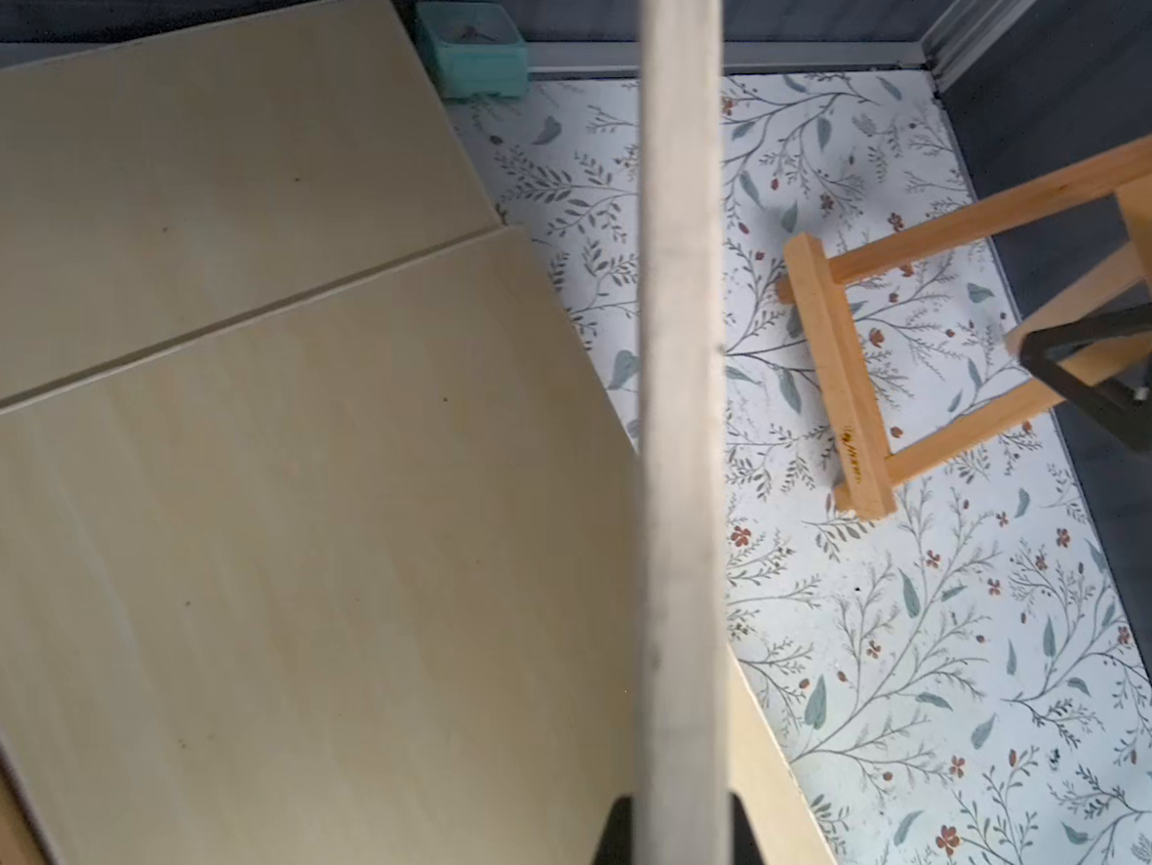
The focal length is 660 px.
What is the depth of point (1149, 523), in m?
0.594
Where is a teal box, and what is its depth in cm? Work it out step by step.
Location: (471, 45)
Opposite edges: (469, 2), (473, 98)
Apparent size = √((473 − 469)² + (98 − 2)²) = 96 px
True size ≈ 6.0 cm
Depth = focal length × true size / apparent size = 660 × 6.0 / 96 = 41.2 cm
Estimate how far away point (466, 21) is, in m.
0.424
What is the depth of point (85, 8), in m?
0.362
